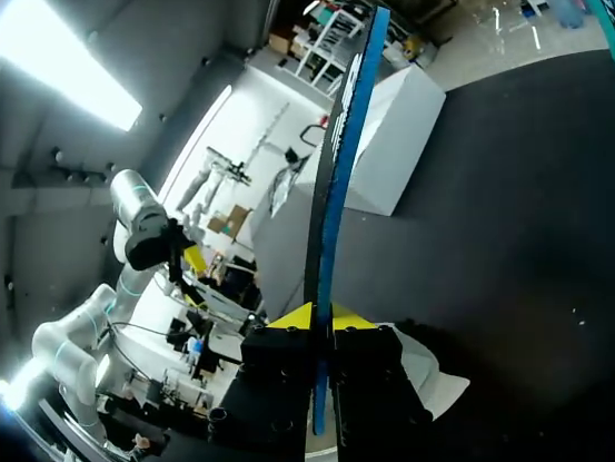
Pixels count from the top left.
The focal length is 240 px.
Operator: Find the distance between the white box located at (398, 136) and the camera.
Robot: The distance between the lens and the white box located at (398, 136) is 1.1 ft.
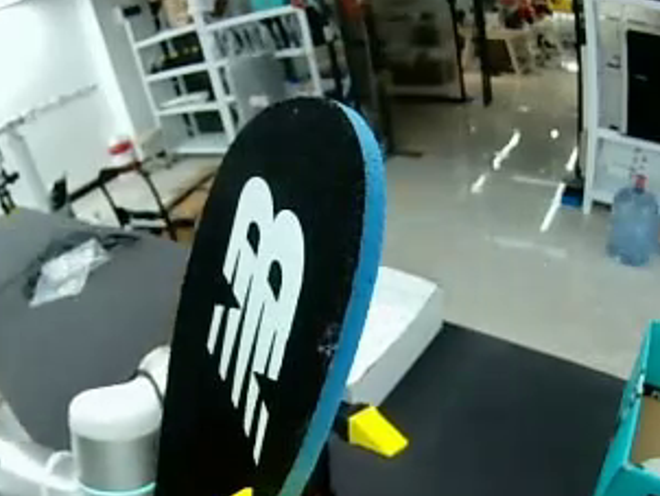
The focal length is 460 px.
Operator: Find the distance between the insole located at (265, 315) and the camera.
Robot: The distance between the lens and the insole located at (265, 315) is 0.4 ft.
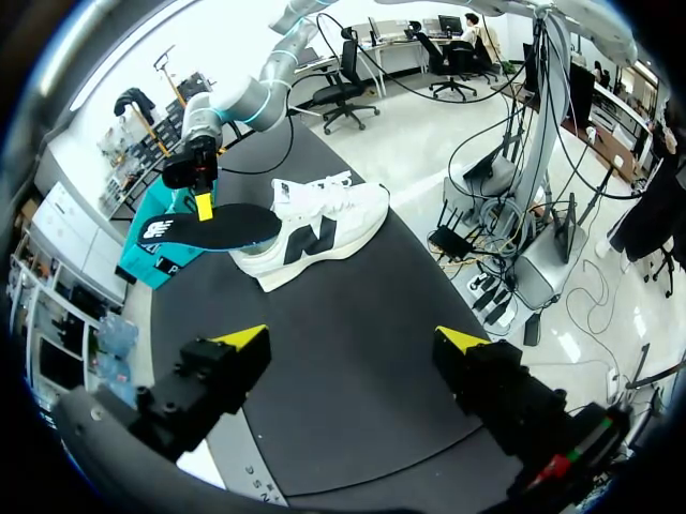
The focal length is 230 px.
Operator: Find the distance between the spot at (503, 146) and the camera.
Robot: The distance between the lens and the spot at (503, 146) is 2.7 ft.
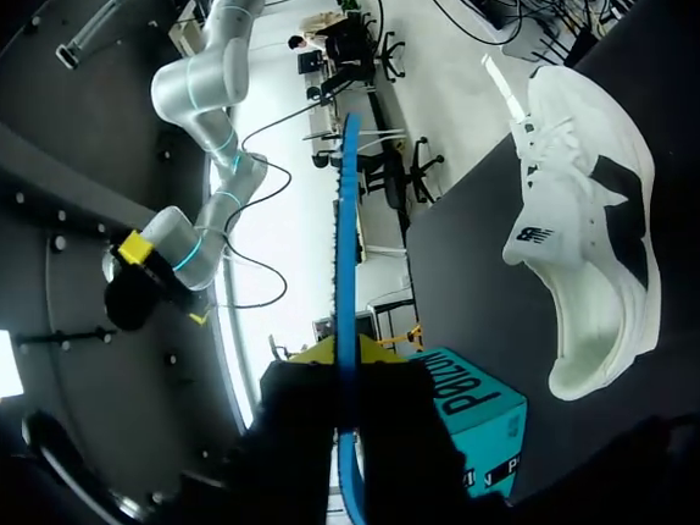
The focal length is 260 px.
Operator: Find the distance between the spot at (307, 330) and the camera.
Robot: The distance between the lens and the spot at (307, 330) is 10.5 ft.
